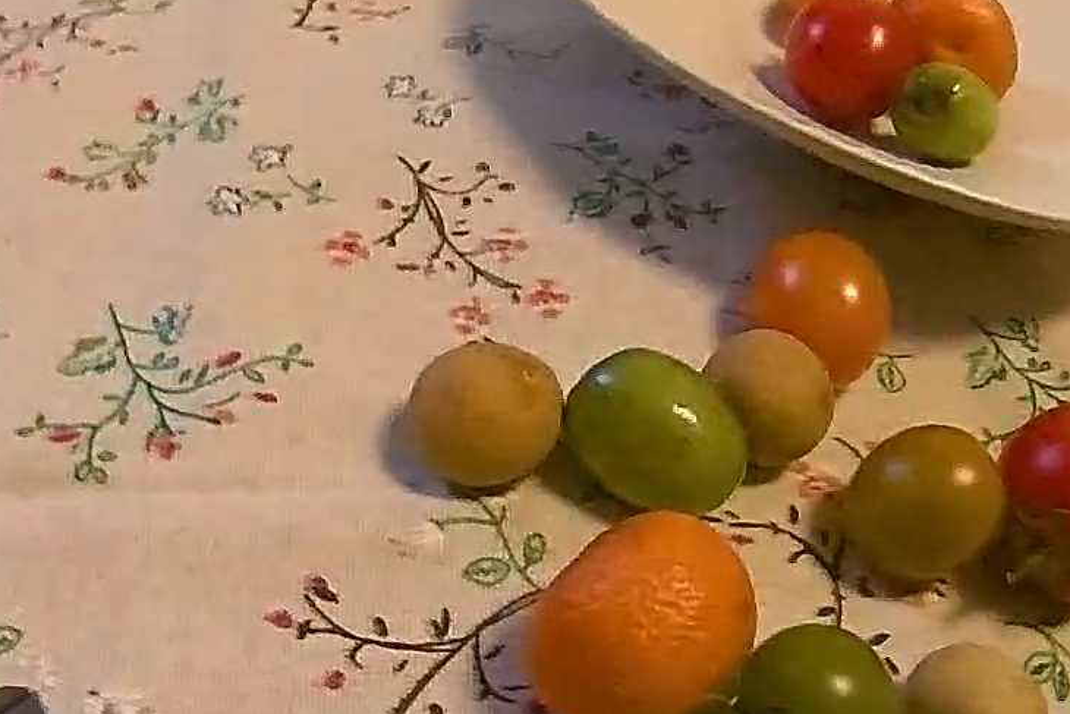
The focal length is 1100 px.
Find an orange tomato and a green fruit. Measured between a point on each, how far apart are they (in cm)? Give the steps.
Orange tomato: at (818, 283), depth ~ 20.8 cm
Green fruit: at (663, 442), depth ~ 18.6 cm
Difference across the image ~ 5.2 cm
Depth difference = 20.8 - 18.6 = 2.2 cm
Total distance = sqrt(difference across the image**2 + depth difference**2) = sqrt(5.2**2 + 2.2**2) = 5.6 cm
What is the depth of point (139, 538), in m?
0.189
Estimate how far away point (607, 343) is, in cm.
22.5
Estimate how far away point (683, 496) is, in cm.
18.8
